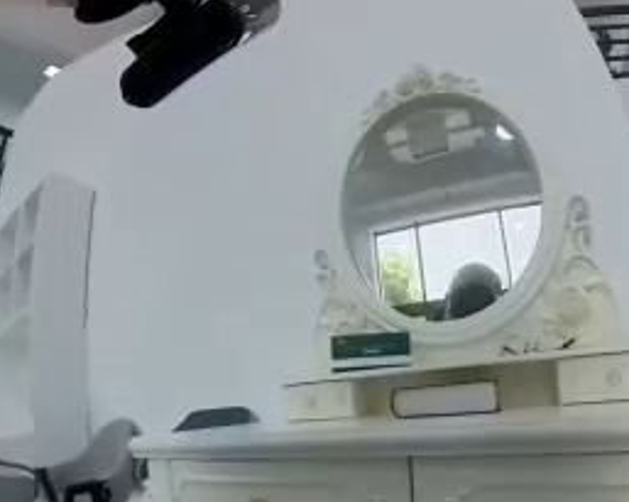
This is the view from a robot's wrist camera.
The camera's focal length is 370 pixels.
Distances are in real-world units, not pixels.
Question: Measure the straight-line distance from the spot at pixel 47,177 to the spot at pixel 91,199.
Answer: About 0.191 meters apart.

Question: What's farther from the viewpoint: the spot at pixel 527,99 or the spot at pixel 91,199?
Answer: The spot at pixel 91,199 lies farther out.

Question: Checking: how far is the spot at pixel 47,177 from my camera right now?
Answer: About 1.373 meters.

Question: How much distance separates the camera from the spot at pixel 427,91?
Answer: 0.803 meters or so.

